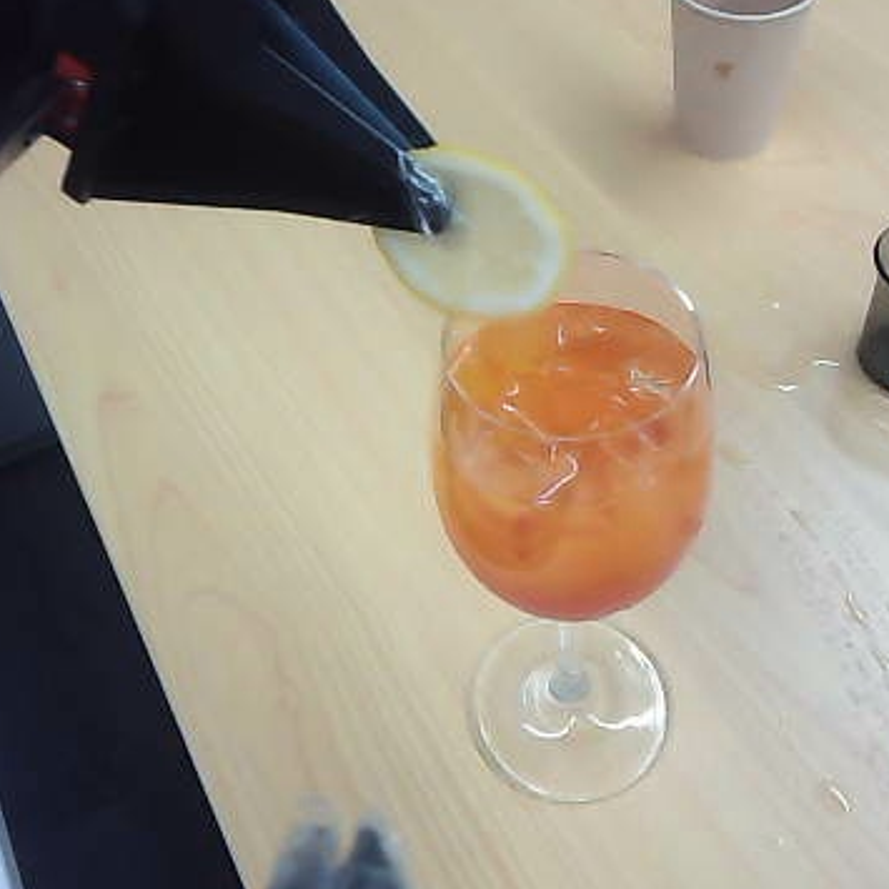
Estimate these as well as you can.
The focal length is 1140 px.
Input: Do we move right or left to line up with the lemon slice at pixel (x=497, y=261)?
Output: right
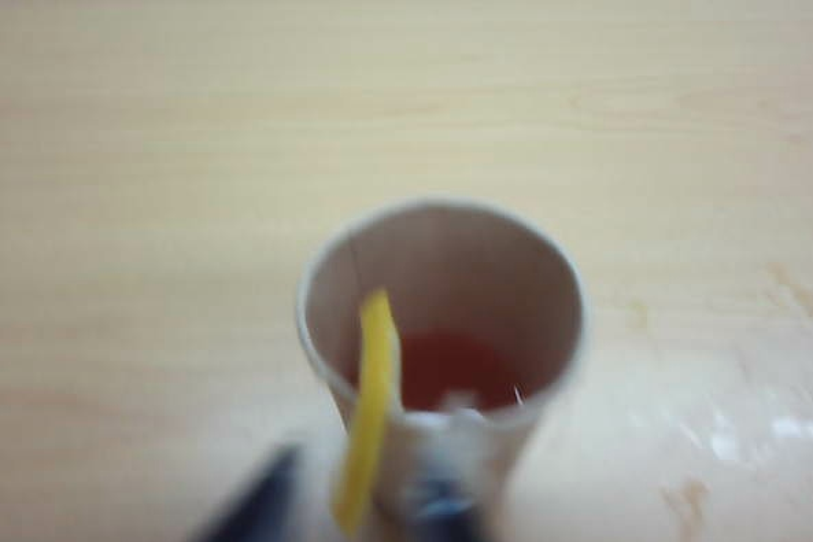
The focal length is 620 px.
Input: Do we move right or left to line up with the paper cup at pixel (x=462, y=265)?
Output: right
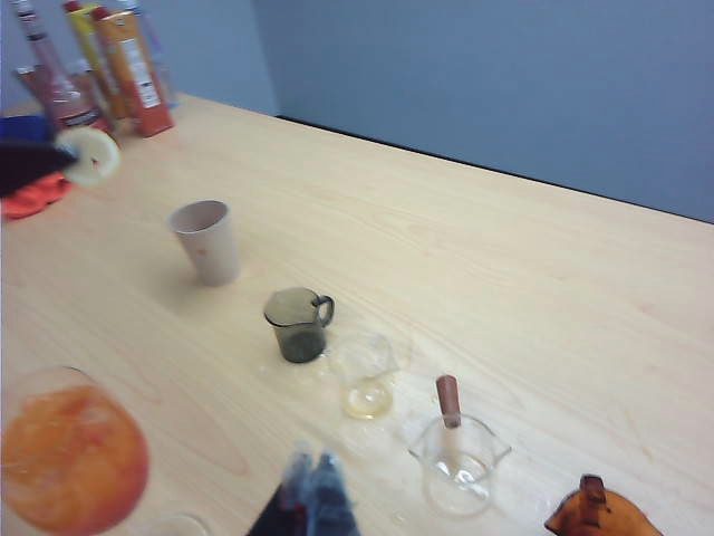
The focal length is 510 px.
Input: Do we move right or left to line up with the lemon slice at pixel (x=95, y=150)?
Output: left
